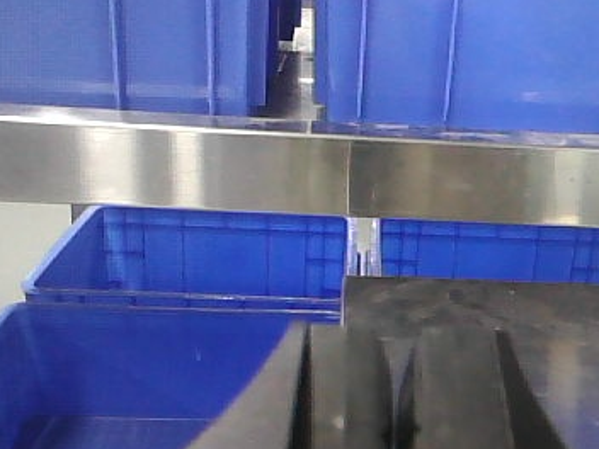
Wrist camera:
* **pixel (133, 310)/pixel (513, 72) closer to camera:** Pixel (513, 72).
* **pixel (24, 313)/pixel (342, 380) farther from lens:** Pixel (24, 313).
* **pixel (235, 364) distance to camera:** 42 in.
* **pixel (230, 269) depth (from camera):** 53 in.
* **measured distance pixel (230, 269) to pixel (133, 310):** 12 in.
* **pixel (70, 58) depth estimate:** 23 in.
